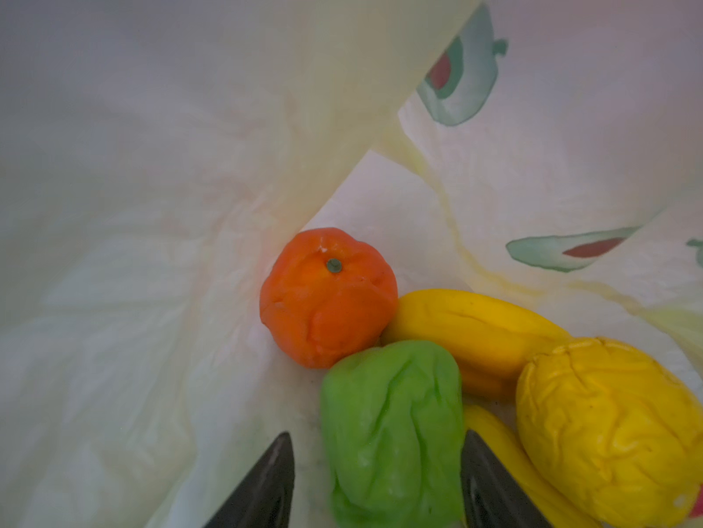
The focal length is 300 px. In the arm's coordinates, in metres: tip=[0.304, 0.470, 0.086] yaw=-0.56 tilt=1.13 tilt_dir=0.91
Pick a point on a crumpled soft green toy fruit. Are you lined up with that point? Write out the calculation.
Crumpled soft green toy fruit: at (393, 434)
Where the gripper would land if it went straight down: (362, 459)
Gap right in the image ≈ 0.010 m
Gap up in the image ≈ 0.007 m
Image right, in the arm's axes = (cos(yaw), sin(yaw)) = (cos(-0.56), sin(-0.56)) = (0.847, -0.531)
Image up, in the arm's axes = (-sin(yaw), cos(yaw)) = (0.531, 0.847)
Move = gap right × image right + gap up × image up = 0.010 × (0.847, -0.531) + 0.007 × (0.531, 0.847) = (0.012, 0.001) m
New position = tip + move = (0.304, 0.470) + (0.012, 0.001) = (0.316, 0.471) m
Length of the move = √(0.012² + 0.001²) = 0.012 m
Lined up (within 0.02 m)? 0.012 < 0.02, so yes
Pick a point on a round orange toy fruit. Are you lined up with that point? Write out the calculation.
Round orange toy fruit: at (327, 304)
Where the gripper would land if it went straight down: (362, 459)
Gap right in the image ≈ -0.020 m
Gap up in the image ≈ 0.058 m
Image right, in the arm's axes = (cos(yaw), sin(yaw)) = (cos(-0.56), sin(-0.56)) = (0.847, -0.531)
Image up, in the arm's axes = (-sin(yaw), cos(yaw)) = (0.531, 0.847)
Move = gap right × image right + gap up × image up = -0.020 × (0.847, -0.531) + 0.058 × (0.531, 0.847) = (0.014, 0.060) m
New position = tip + move = (0.304, 0.470) + (0.014, 0.060) = (0.318, 0.530) m
Length of the move = √(0.014² + 0.060²) = 0.062 m
Lined up (within 0.02 m)? 0.062 ≥ 0.02, so no
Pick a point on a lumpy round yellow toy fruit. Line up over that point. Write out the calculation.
Lumpy round yellow toy fruit: at (612, 429)
Where the gripper would land if it went straight down: (362, 459)
Gap right in the image ≈ 0.084 m
Gap up in the image ≈ 0.007 m
Image right, in the arm's axes = (cos(yaw), sin(yaw)) = (cos(-0.56), sin(-0.56)) = (0.847, -0.531)
Image up, in the arm's axes = (-sin(yaw), cos(yaw)) = (0.531, 0.847)
Move = gap right × image right + gap up × image up = 0.084 × (0.847, -0.531) + 0.007 × (0.531, 0.847) = (0.075, -0.039) m
New position = tip + move = (0.304, 0.470) + (0.075, -0.039) = (0.379, 0.431) m
Length of the move = √(0.075² + (-0.039)²) = 0.085 m
Lined up already (within 0.02 m)? 0.085 ≥ 0.02, so no
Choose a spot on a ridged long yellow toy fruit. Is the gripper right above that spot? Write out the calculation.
Ridged long yellow toy fruit: at (475, 333)
Where the gripper would land if it went straight down: (362, 459)
Gap right in the image ≈ 0.064 m
Gap up in the image ≈ 0.060 m
Image right, in the arm's axes = (cos(yaw), sin(yaw)) = (cos(-0.56), sin(-0.56)) = (0.847, -0.531)
Image up, in the arm's axes = (-sin(yaw), cos(yaw)) = (0.531, 0.847)
Move = gap right × image right + gap up × image up = 0.064 × (0.847, -0.531) + 0.060 × (0.531, 0.847) = (0.086, 0.017) m
New position = tip + move = (0.304, 0.470) + (0.086, 0.017) = (0.390, 0.487) m
Length of the move = √(0.086² + 0.017²) = 0.088 m
Lined up (within 0.02 m)? 0.088 ≥ 0.02, so no
